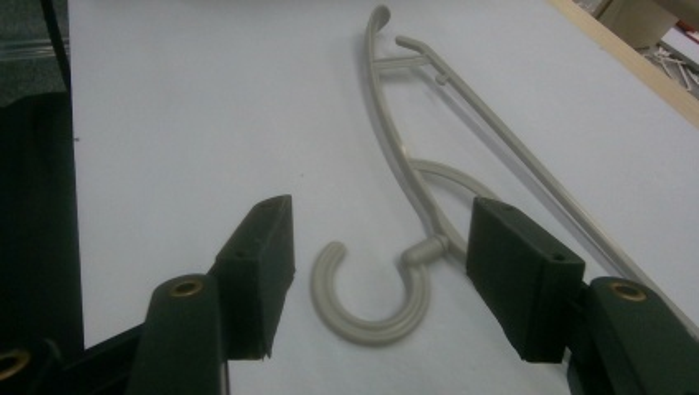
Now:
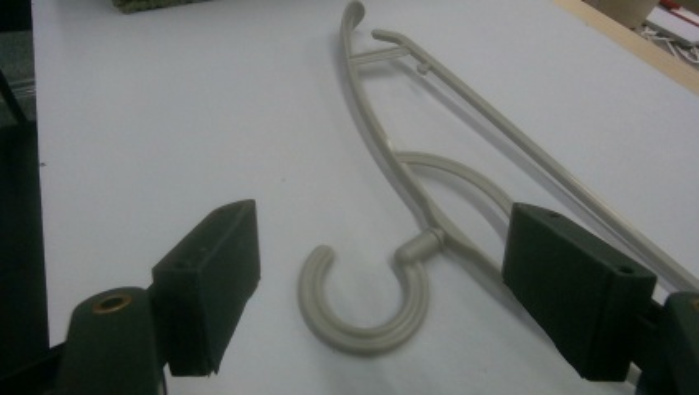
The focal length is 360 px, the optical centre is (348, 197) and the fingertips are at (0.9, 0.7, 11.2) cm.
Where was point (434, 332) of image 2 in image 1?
[432, 330]
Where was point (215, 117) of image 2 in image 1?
[241, 110]
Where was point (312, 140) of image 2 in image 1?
[331, 140]
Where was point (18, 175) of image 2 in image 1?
[50, 149]
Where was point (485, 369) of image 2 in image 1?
[474, 367]
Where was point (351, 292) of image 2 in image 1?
[360, 287]
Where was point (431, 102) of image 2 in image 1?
[445, 112]
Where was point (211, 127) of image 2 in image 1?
[238, 119]
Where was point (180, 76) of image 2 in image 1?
[209, 66]
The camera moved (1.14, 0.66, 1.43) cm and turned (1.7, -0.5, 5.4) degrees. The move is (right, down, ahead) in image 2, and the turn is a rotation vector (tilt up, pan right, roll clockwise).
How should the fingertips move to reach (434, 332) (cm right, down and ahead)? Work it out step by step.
Match in image 1: (432, 330)
Lens distortion: small
With the camera's turn undone = (432, 330) rotated by (-1.7, 0.5, -5.4) degrees = (449, 334)
Disparity in x = 449 - 434 = 15 px
Pixels from centre = 449 - 348 = 101 px
Depth = (focal length · move right - pixels from centre · move ahead) / disparity = (360 · 1.14 - 101 · 1.43) / 15 = (410.4 - 144.43) / 15 = 265.97 / 15 = 17.7 cm
Right of the camera = (x - centre x) · depth / focal length = (434 - 348) · 17.7 / 360 = 4.2 cm
Down from the camera = (y - centre y) · depth / focal length = (332 - 197) · 17.7 / 360 = 6.6 cm
Offset = (right, down, depth) - fingertips = (4.2, 6.6, 17.7) - (0.9, 0.7, 11.2) = (3.3, 5.9, 6.5) cm
Between the fingers? no
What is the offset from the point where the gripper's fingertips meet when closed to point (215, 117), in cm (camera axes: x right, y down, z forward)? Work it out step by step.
Match in image 1: (241, 110)
Lens distortion: small
With the camera's turn undone = (241, 110) rotated by (-1.7, 0.5, -5.4) degrees = (238, 132)
Disparity in x = 238 - 215 = 23 px
Pixels from centre = 238 - 348 = -110 px
Depth = (focal length · move right - pixels from centre · move ahead) / disparity = (360 · 1.14 - (-110) · 1.43) / 23 = (410.4 - (-157.3)) / 23 = 567.7 / 23 = 24.7 cm
Right of the camera = (x - centre x) · depth / focal length = (215 - 348) · 24.7 / 360 = -9.1 cm
Down from the camera = (y - centre y) · depth / focal length = (117 - 197) · 24.7 / 360 = -5.5 cm
Offset = (right, down, depth) - fingertips = (-9.1, -5.5, 24.7) - (0.9, 0.7, 11.2) = (-10.0, -6.2, 13.5) cm
Between the fingers? no
